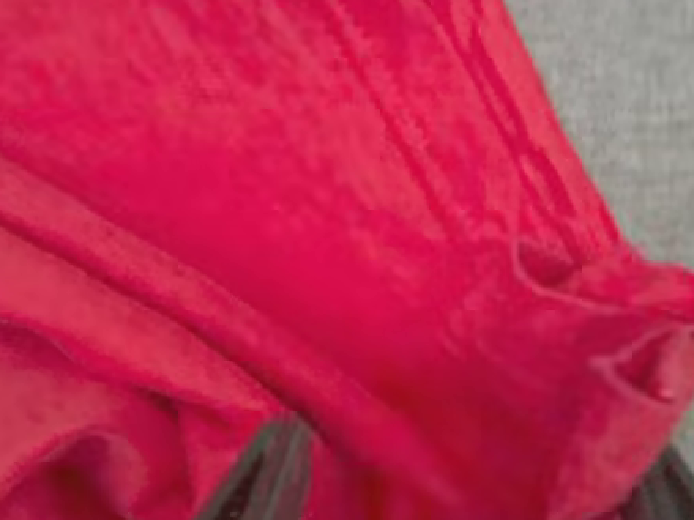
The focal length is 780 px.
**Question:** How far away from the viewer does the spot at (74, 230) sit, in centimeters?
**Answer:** 14.0

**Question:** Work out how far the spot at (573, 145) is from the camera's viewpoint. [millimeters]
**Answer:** 133

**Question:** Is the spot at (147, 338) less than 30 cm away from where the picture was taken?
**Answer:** yes

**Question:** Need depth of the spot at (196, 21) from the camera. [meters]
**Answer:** 0.148

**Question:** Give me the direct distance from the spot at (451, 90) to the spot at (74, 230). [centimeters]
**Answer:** 6.9

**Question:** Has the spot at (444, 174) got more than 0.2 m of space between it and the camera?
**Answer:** no

